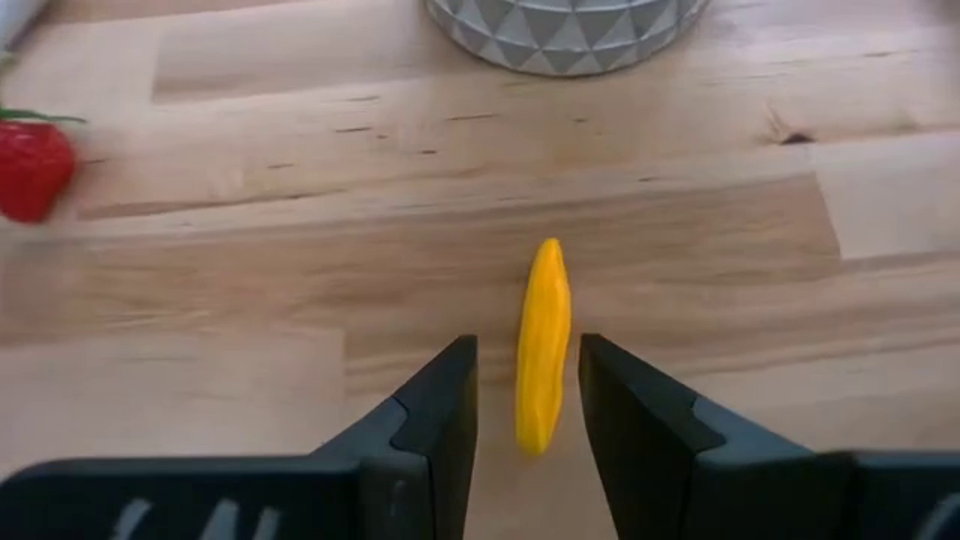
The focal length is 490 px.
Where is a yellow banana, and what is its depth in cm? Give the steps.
Pixel: (545, 324)
Edges: (531, 453), (555, 239)
Span in pixels = √((555 - 531)² + (453 - 239)²) = 215 px
Actual span ≈ 6.7 cm
Depth = focal length × actual span / span in pixels = 490 × 6.7 / 215 = 15.3 cm
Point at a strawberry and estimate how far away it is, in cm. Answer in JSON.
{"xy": [38, 159], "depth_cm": 16.3}
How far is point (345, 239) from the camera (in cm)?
17.1
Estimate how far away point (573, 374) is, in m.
0.156
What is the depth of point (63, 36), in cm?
20.0
